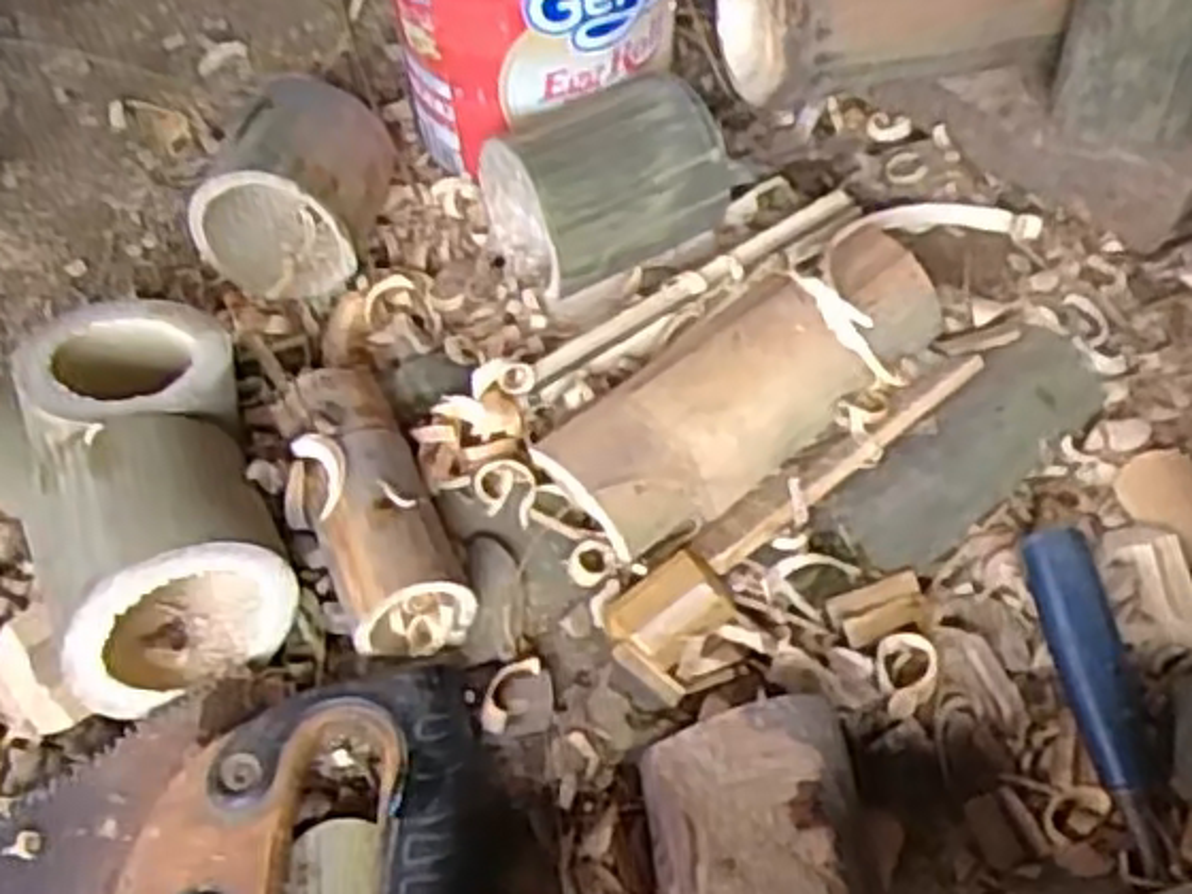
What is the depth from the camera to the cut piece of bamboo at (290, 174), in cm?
56.8
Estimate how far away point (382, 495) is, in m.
0.451
